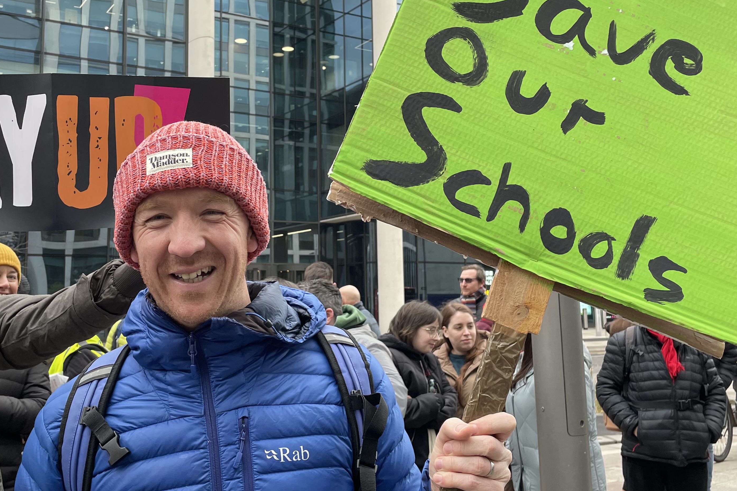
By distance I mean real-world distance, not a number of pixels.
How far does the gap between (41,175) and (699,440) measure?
4.08 meters

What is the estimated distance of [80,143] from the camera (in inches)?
108

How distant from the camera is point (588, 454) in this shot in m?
3.02

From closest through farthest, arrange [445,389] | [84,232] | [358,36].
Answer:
[445,389] < [84,232] < [358,36]

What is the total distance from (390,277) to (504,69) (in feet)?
62.2

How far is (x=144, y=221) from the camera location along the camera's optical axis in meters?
1.62

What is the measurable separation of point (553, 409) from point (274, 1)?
21355mm

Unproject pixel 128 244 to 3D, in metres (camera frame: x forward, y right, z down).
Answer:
(1.74, -0.59, 0.00)

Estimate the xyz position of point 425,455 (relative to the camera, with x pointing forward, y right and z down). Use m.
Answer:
(5.36, 0.41, 1.52)

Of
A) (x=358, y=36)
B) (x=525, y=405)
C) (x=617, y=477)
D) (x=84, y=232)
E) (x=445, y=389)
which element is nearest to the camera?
(x=525, y=405)

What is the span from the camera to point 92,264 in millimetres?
17689

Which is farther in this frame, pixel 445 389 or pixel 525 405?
pixel 445 389

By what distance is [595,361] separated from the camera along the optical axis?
829 inches

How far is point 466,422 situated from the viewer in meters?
1.29

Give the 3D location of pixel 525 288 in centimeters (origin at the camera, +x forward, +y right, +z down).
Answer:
(134, 29, 8)

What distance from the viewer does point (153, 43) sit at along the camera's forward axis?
19.1 metres

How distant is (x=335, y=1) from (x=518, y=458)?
20.2 meters

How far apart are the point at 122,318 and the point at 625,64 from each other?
2037 millimetres

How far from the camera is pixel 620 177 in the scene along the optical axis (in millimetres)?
1409

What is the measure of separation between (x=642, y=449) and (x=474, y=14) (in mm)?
4043

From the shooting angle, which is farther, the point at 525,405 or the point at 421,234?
the point at 525,405

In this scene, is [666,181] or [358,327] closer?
[666,181]

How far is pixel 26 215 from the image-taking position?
2.65 m
